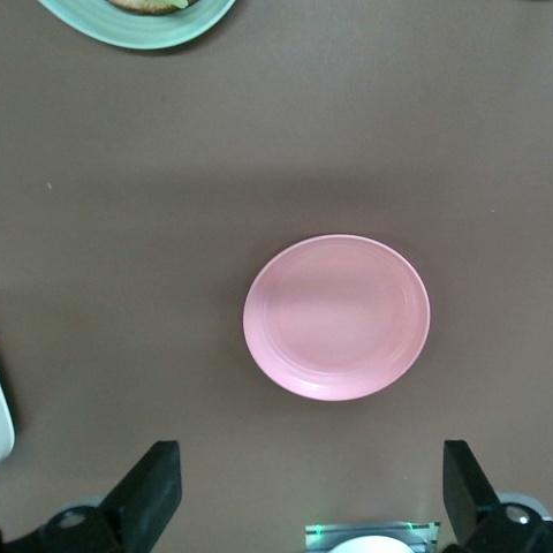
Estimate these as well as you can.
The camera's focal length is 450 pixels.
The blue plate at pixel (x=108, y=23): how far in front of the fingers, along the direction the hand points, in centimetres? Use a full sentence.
To be level with the blue plate at pixel (x=108, y=23), the gripper must still advance 21.9 centimetres.

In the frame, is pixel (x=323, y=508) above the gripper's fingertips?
Nope.

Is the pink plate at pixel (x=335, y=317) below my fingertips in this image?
Nope.

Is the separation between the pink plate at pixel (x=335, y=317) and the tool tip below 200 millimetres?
Nope.

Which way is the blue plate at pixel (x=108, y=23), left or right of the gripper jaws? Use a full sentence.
Aligning the TCP with the blue plate at pixel (x=108, y=23) requires a shift to the left.

